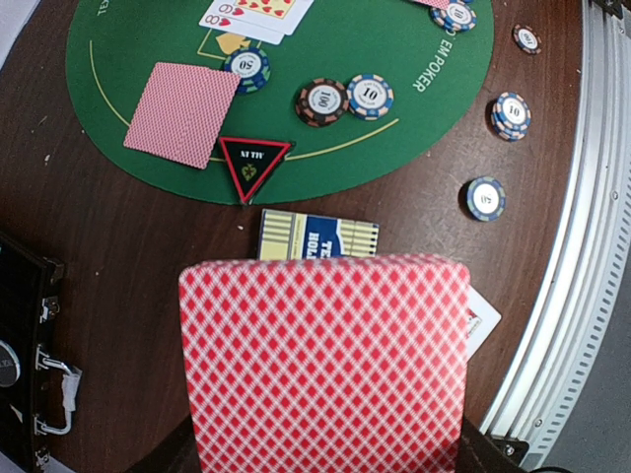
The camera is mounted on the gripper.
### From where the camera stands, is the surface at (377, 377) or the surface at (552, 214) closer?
Checking the surface at (377, 377) against the surface at (552, 214), the one with less depth is the surface at (377, 377).

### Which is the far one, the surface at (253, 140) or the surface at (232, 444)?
In terms of distance to the camera, between the surface at (253, 140) and the surface at (232, 444) the larger belongs to the surface at (253, 140).

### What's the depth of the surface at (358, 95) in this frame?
The surface at (358, 95) sits 259 mm from the camera.

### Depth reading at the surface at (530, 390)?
Looking through the camera, the surface at (530, 390) is about 285 mm away.

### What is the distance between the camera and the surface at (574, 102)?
From where the picture was taken, the surface at (574, 102) is about 281 mm away.

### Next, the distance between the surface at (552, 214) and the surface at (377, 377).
The distance from the surface at (552, 214) to the surface at (377, 377) is 315 mm.

